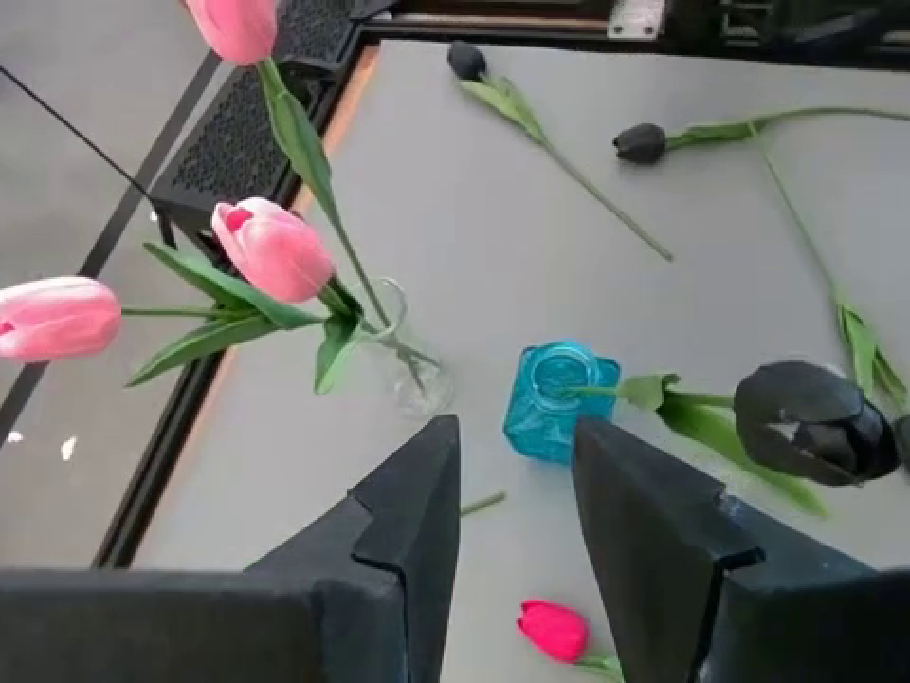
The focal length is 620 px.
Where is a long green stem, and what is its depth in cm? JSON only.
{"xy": [565, 164], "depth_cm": 58.9}
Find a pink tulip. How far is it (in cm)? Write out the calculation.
Pixel: (57, 313)
Edge pixels: (47, 280), (59, 357)
Size in pixels = √((59 - 47)² + (357 - 280)²) = 78 px
Real size ≈ 3.0 cm
Depth = focal length · real size / size in pixels = 620 · 3.0 / 78 = 23.8 cm
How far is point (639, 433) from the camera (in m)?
0.472
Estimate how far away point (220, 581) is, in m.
0.036
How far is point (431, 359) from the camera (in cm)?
52.0
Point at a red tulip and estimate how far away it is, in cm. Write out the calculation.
Pixel: (554, 627)
Edge pixels: (521, 613), (586, 646)
Size in pixels = √((586 - 521)² + (646 - 613)²) = 73 px
Real size ≈ 4.5 cm
Depth = focal length · real size / size in pixels = 620 · 4.5 / 73 = 38.2 cm
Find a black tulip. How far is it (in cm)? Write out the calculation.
Pixel: (637, 143)
Edge pixels: (615, 144), (664, 144)
Size in pixels = 664 - 615 = 49 px
Real size ≈ 4.4 cm
Depth = focal length · real size / size in pixels = 620 · 4.4 / 49 = 55.7 cm
